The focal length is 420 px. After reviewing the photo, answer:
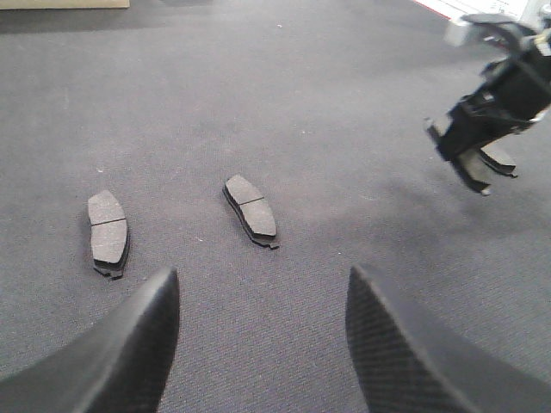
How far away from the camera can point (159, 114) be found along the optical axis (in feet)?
1.986

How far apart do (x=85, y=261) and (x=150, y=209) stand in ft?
0.284

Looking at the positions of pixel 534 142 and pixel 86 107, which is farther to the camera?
pixel 534 142

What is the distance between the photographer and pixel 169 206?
46.5 cm

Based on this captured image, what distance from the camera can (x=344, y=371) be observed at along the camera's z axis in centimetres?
34.4

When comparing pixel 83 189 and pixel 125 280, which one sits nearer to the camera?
pixel 125 280

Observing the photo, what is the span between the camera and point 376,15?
40.95 inches

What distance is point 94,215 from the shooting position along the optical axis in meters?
0.426

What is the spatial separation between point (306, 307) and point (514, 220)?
0.291 metres

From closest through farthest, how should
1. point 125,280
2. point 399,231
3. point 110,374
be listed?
point 110,374, point 125,280, point 399,231

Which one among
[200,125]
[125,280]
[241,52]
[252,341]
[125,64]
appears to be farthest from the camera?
[241,52]

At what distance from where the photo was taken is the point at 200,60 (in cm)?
75.2

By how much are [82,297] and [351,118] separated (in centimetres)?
45.0

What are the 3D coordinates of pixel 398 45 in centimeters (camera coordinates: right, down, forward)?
(28.4, -30.5, 90.3)

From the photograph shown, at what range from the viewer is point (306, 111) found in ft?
2.137

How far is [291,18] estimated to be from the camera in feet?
3.179

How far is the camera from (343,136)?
60.6 cm

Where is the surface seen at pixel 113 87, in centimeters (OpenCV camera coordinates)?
(-23.1, -15.5, 65.3)

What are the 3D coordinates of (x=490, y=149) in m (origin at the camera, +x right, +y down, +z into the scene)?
(0.314, -0.055, 0.592)

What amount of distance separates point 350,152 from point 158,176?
25.6cm

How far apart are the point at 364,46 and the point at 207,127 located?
0.462 metres

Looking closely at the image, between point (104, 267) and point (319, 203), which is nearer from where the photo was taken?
point (104, 267)

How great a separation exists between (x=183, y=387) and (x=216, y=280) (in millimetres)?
99
